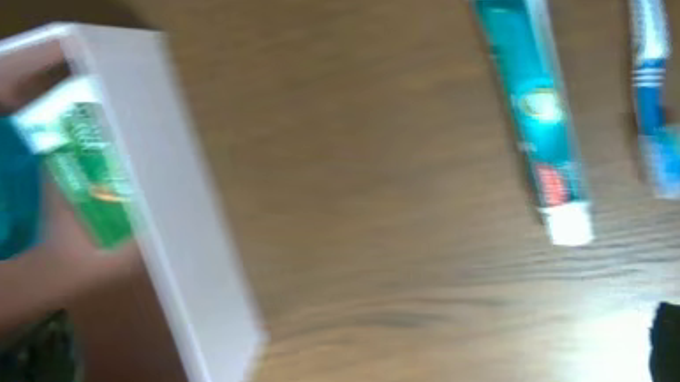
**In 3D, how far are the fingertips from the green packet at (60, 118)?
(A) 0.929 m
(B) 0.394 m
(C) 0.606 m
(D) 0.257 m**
D

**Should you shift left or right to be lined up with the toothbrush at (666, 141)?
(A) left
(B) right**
B

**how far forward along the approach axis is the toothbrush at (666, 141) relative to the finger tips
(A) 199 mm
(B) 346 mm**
A

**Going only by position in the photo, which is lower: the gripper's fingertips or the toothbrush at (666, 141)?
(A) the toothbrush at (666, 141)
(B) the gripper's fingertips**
B

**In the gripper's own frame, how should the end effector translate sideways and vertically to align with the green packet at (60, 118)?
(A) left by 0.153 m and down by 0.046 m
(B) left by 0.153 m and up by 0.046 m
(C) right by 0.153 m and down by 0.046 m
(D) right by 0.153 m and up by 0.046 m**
A

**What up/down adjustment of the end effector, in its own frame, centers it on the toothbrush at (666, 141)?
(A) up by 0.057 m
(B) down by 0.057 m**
B

